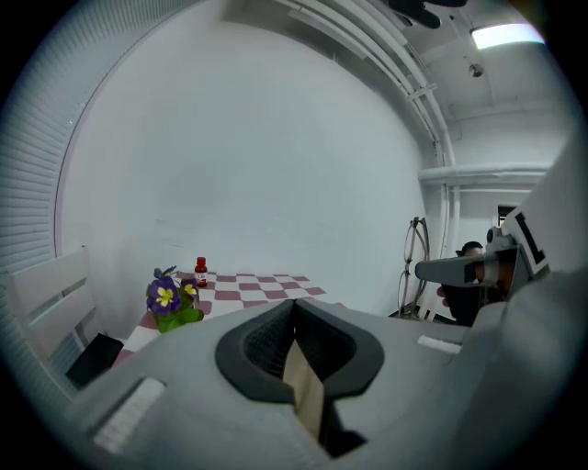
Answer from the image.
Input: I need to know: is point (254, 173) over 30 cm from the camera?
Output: yes
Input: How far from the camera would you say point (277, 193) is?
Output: Close to 66.6 cm.
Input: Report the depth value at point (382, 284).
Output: Close to 119.4 cm.
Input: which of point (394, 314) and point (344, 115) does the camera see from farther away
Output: Point (394, 314), it's more distant.
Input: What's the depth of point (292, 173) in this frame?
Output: It's roughly 68.5 cm from the lens.
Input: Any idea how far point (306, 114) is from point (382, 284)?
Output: It comes to 154.5 cm.
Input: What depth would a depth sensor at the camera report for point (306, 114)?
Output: Roughly 67.6 cm from the viewpoint.
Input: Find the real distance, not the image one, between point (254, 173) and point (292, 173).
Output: Approximately 19.5 cm.
